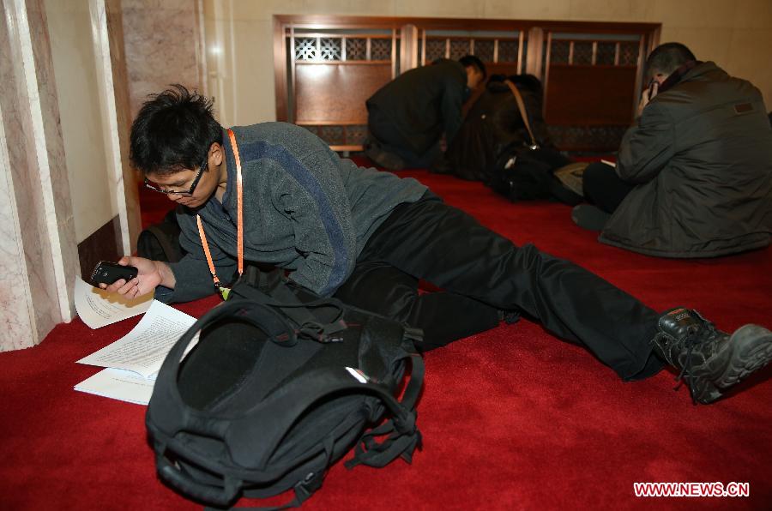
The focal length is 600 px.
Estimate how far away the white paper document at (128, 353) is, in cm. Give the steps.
Endpoints: (159, 301), (103, 397)
Real span ~ 28.9 cm
Span in the image = sqrt((159 - 103)**2 + (397 - 301)**2) = 111 px
Depth = focal length * real span / span in the image = 600 * 28.9 / 111 = 156.2 cm
